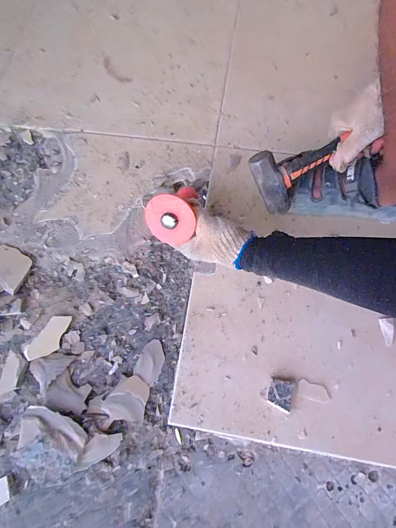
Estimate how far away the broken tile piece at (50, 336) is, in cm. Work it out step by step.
Edges: (70, 316), (28, 361)
Physical span ≈ 10.3 cm
Apparent span = √((70 − 28)² + (361 − 316)²) = 62 px
Focal length ≈ 280 px
Depth = focal length × physical span ÷ apparent span = 280 × 10.3 ÷ 62 = 46.5 cm
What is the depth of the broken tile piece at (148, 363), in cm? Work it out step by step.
Edges: (160, 341), (141, 379)
Physical span ≈ 6.9 cm
Apparent span = √((160 − 141)² + (379 − 341)²) = 42 px
Depth = focal length × physical span ÷ apparent span = 280 × 6.9 ÷ 42 = 46.0 cm
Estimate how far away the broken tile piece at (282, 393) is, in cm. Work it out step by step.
Edges: (285, 379), (285, 413)
Physical span ≈ 5.2 cm
Apparent span = 413 − 379 = 34 px
Depth = focal length × physical span ÷ apparent span = 280 × 5.2 ÷ 34 = 42.8 cm
